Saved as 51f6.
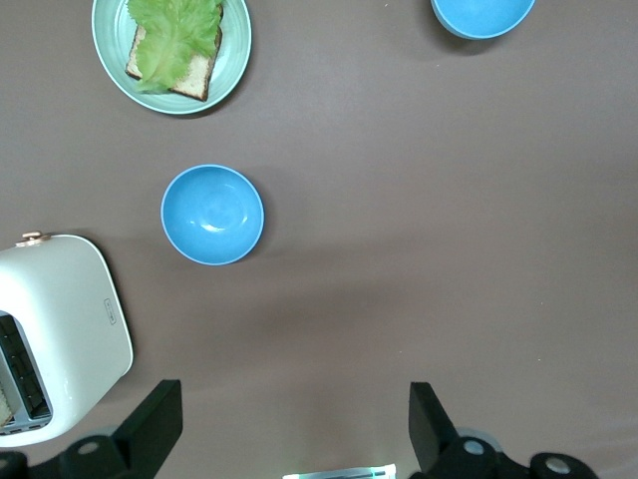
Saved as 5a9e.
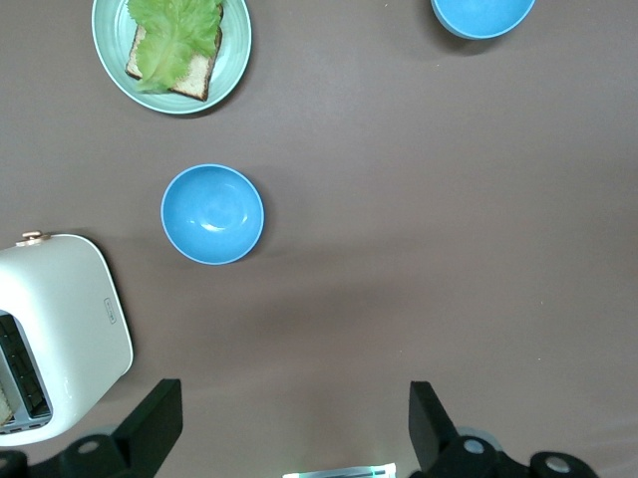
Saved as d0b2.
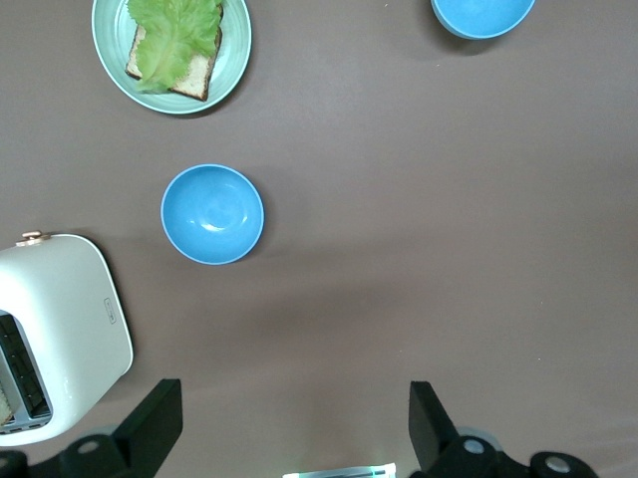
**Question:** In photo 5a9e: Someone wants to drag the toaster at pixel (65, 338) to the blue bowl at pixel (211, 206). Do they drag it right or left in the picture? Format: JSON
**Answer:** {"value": "right"}

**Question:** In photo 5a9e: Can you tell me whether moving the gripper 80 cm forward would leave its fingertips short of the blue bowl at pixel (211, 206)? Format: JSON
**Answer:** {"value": false}

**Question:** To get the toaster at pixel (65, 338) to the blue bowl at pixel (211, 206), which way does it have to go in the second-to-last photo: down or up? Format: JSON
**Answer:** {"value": "up"}

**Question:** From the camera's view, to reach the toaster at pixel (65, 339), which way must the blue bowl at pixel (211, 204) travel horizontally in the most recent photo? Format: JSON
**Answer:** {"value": "left"}

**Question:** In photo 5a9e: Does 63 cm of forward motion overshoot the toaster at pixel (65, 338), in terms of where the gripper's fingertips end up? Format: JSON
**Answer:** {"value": true}

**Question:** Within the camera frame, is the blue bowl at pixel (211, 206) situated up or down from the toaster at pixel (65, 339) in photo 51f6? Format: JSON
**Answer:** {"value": "up"}

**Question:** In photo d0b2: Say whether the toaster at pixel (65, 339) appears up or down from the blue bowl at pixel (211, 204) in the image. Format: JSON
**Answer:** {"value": "down"}

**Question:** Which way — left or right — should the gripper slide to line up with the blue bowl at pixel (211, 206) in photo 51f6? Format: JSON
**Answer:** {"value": "left"}

